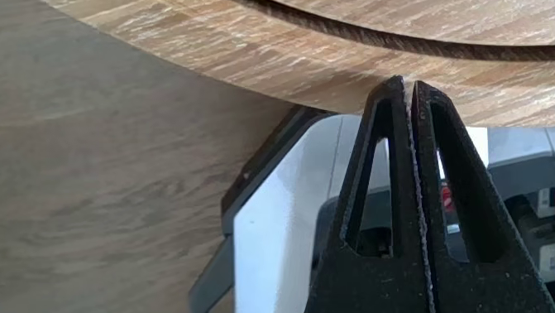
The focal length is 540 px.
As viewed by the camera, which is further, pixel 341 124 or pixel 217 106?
pixel 217 106

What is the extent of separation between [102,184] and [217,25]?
2.418 feet

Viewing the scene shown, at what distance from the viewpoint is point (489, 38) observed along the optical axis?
0.121 m

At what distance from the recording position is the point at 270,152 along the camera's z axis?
20.98 inches

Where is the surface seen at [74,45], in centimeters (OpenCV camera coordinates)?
(-25.2, -14.2, 71.8)

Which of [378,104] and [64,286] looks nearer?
[378,104]

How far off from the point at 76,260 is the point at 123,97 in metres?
0.280

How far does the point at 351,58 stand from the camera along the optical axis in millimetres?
122

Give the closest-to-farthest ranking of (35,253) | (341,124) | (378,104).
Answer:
(378,104)
(341,124)
(35,253)

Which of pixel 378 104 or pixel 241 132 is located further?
pixel 241 132

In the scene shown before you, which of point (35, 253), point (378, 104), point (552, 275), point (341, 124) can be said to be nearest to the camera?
point (378, 104)

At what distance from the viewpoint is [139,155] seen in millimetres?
794

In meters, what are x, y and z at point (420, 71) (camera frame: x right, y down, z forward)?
(0.034, -0.020, 0.124)

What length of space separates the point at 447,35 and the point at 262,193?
16.89 inches

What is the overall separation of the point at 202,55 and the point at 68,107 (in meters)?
0.685

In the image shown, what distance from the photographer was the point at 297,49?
0.394 feet

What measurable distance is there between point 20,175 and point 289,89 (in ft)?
2.494

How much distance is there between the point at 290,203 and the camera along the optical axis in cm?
54.9

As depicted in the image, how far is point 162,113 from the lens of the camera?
76.4 cm

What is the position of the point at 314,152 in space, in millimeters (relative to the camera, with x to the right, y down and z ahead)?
(37, -4, 520)

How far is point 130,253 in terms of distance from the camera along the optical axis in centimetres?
87.6

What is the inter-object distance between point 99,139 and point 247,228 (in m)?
0.314

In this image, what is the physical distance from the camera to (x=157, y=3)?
114 millimetres
